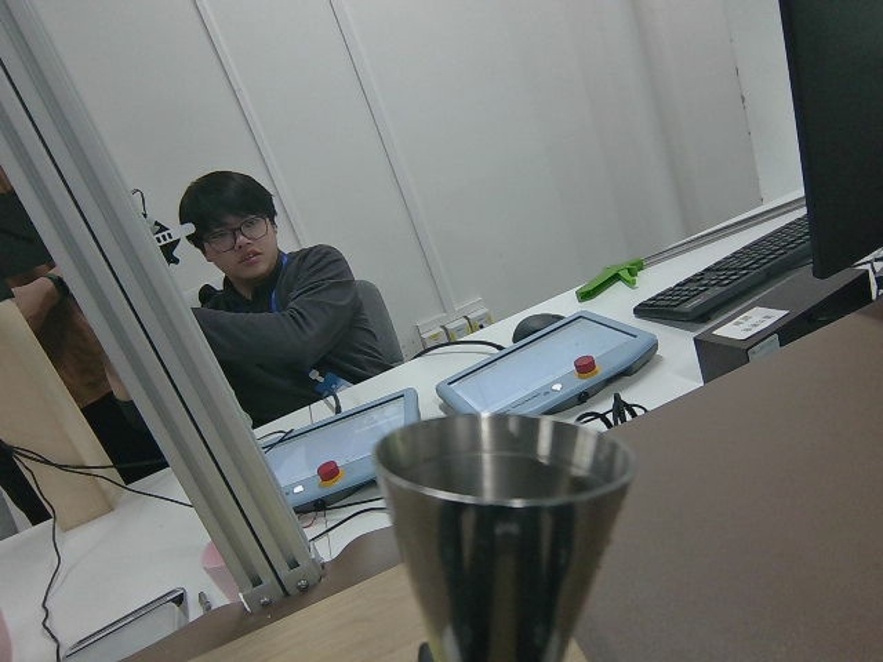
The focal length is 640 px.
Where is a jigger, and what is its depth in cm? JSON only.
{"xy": [504, 502], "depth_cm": 13.4}
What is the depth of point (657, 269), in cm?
125.4
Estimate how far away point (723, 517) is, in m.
0.460
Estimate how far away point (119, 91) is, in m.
2.099
